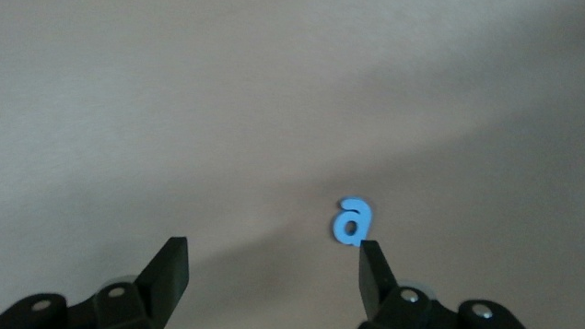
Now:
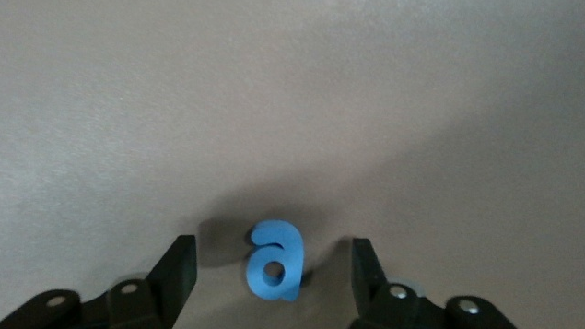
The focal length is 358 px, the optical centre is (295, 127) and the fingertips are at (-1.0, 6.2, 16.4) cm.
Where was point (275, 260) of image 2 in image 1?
[353, 220]
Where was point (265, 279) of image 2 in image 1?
[345, 231]
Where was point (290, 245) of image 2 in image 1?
[364, 213]
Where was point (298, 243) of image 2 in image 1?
[368, 212]
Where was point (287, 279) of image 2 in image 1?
[359, 233]
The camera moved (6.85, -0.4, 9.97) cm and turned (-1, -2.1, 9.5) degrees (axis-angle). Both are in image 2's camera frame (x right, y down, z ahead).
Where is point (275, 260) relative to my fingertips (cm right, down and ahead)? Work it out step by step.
Same point in image 1: (353, 220)
Lens distortion: small
Without the rotation = (353, 220) rotated by (1, 2.1, -9.5) degrees = (380, 202)
Parallax in x = 380 − 275 = 105 px
Pixels from centre = 380 − 295 = 85 px
Depth = (focal length × move right − pixels from centre × move ahead) ÷ parallax = (358 × 6.85 − 85 × 9.97) ÷ 105 = (2452.3 − 847.45) ÷ 105 = 1604.85 ÷ 105 = 15.3 cm
Right of the camera = (x − centre x) × depth ÷ focal length = (275 − 295) × 15.3 ÷ 358 = -0.9 cm
Down from the camera = (y − centre y) × depth ÷ focal length = (260 − 127) × 15.3 ÷ 358 = 5.7 cm
Offset = (right, down, depth) − fingertips = (-0.9, 5.7, 15.3) − (-1.0, 6.2, 16.4) = (0.1, -0.5, -1.1) cm
Between the fingers? yes
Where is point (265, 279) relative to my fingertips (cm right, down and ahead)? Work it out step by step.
Same point in image 1: (345, 231)
Lens distortion: small
Without the rotation = (345, 231) rotated by (1, 2.1, -9.5) degrees = (374, 214)
Parallax in x = 374 − 265 = 109 px
Pixels from centre = 374 − 295 = 79 px
Depth = (focal length × move right − pixels from centre × move ahead) ÷ parallax = (358 × 6.85 − 79 × 9.97) ÷ 109 = (2452.3 − 787.63) ÷ 109 = 1664.67 ÷ 109 = 15.3 cm
Right of the camera = (x − centre x) × depth ÷ focal length = (265 − 295) × 15.3 ÷ 358 = -1.3 cm
Down from the camera = (y − centre y) × depth ÷ focal length = (279 − 127) × 15.3 ÷ 358 = 6.5 cm
Offset = (right, down, depth) − fingertips = (-1.3, 6.5, 15.3) − (-1.0, 6.2, 16.4) = (-0.3, 0.3, -1.1) cm
Between the fingers? yes
